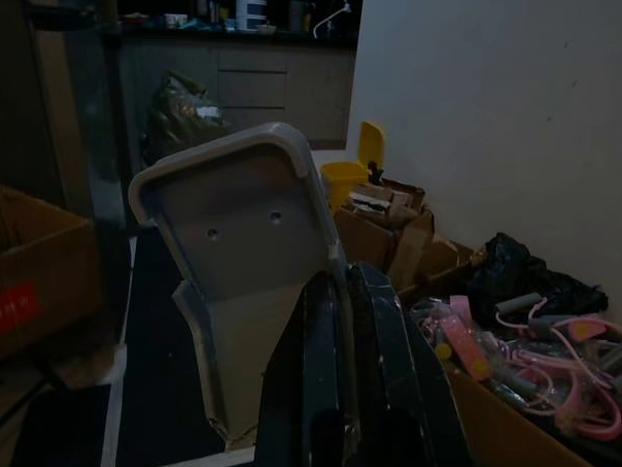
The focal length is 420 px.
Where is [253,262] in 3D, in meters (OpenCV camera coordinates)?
(-0.016, 0.008, 0.116)

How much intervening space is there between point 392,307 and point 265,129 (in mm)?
48

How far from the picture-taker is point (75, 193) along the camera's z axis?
1015 mm

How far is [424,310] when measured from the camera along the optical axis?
0.915 meters

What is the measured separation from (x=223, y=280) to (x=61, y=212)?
0.828 metres

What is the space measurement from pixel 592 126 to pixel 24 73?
1288 mm

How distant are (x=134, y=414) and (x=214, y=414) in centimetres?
111.1

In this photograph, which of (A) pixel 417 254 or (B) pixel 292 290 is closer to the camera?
(B) pixel 292 290

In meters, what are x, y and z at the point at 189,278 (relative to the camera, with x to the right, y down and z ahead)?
(-0.034, 0.013, 0.120)

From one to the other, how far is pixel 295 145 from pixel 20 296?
776 mm

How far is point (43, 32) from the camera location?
855mm

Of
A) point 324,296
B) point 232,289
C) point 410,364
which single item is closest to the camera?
point 410,364

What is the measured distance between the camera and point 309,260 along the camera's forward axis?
11.3 centimetres

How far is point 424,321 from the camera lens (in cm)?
88.7

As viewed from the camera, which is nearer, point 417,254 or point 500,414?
point 500,414

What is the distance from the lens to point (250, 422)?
11.9 cm

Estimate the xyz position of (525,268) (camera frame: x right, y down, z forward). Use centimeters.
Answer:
(53.7, 8.7, 105.1)

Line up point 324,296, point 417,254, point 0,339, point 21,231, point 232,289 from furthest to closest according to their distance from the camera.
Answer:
point 417,254, point 21,231, point 0,339, point 232,289, point 324,296

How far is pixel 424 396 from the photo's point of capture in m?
0.067

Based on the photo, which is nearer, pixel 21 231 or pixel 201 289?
pixel 201 289

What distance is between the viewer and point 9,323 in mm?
697

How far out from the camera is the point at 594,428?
0.750m

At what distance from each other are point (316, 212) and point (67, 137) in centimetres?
103.4
